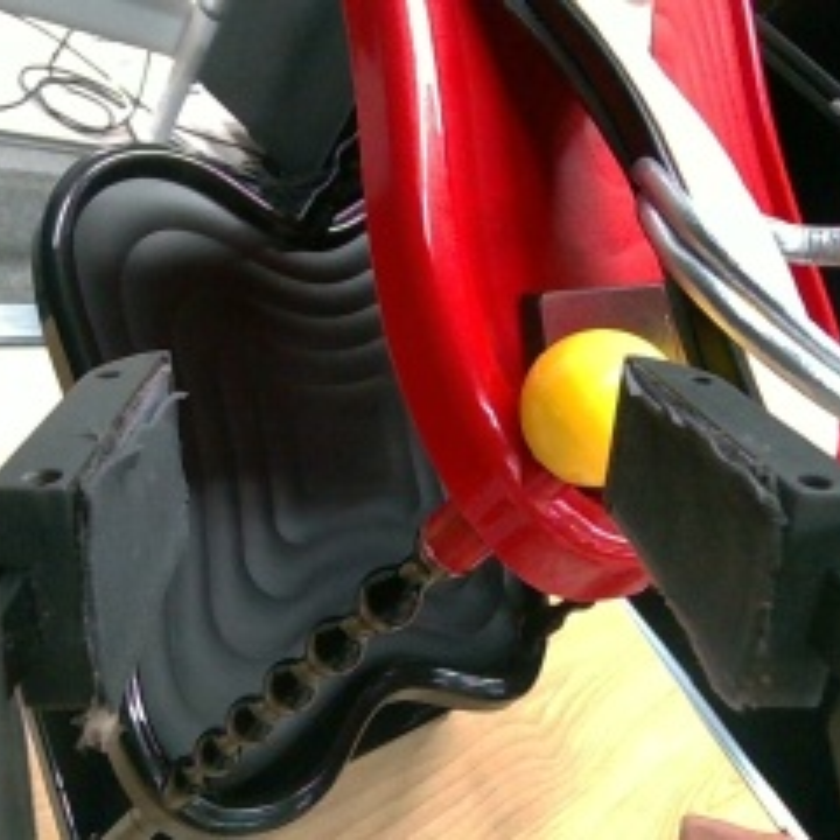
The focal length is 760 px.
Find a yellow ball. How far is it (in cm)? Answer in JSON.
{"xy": [575, 379], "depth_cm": 14.8}
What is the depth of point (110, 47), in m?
2.205
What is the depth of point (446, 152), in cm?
17.5
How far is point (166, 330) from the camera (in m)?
0.344
